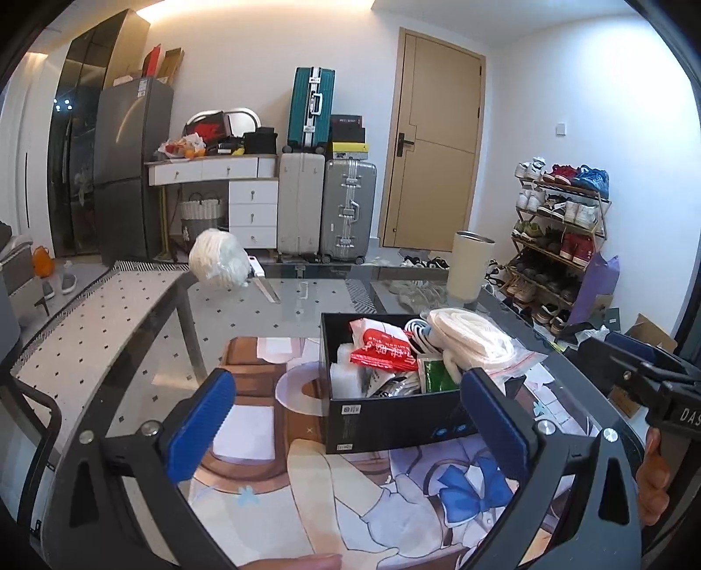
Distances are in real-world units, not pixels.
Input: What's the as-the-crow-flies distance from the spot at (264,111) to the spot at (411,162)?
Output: 4.2 feet.
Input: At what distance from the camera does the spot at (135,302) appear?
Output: 3.6 feet.
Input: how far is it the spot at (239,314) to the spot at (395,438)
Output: 1.0 feet.
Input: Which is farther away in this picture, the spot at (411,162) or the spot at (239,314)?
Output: The spot at (411,162).
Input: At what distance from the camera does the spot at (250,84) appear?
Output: 5.1 feet.
